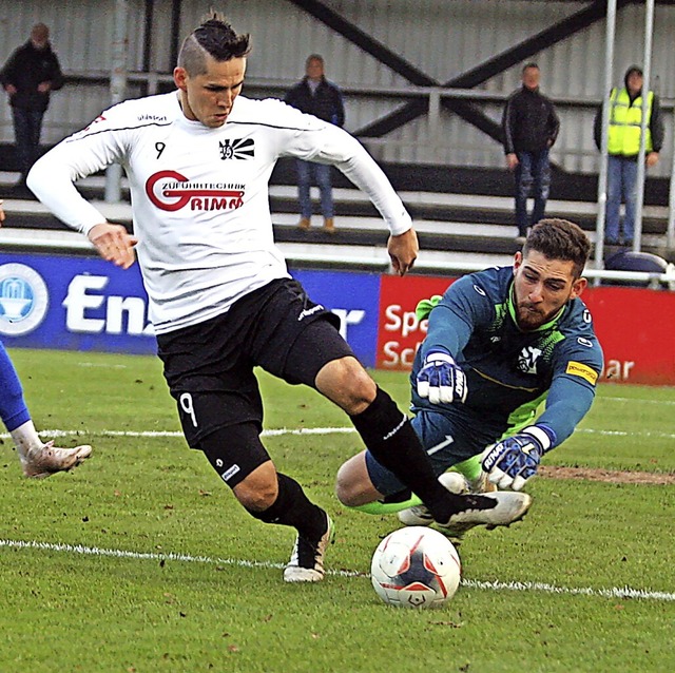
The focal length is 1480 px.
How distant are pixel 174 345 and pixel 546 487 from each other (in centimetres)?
350

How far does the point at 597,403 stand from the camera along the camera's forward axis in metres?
13.8

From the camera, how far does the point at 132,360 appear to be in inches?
618

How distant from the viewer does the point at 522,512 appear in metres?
5.53

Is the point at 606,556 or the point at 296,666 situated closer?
the point at 296,666

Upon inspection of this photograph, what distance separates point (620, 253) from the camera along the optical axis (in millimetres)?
17594

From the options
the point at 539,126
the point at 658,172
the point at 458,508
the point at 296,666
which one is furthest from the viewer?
the point at 658,172

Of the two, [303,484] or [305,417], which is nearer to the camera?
[303,484]

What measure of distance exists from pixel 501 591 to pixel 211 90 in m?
2.17

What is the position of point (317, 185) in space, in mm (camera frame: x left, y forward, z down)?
(280, 21203, -2169)

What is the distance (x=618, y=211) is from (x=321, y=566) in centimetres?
1483

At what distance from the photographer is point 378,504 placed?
672 centimetres

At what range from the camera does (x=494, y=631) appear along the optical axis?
4828 mm

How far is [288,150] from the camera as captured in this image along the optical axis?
588 cm

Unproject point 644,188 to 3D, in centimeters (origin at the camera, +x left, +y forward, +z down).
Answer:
(-483, 2323, -233)

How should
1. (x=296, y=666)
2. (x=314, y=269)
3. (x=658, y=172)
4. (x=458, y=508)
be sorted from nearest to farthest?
(x=296, y=666)
(x=458, y=508)
(x=314, y=269)
(x=658, y=172)

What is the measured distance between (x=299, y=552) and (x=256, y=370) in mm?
9931

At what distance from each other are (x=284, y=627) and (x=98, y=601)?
0.71m

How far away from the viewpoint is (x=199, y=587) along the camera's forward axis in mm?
5410

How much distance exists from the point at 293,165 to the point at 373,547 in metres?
16.9

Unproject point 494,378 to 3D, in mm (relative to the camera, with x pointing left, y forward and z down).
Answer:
(-677, 6398, 180)

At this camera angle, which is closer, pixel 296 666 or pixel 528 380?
pixel 296 666

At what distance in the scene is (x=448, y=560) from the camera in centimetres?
529
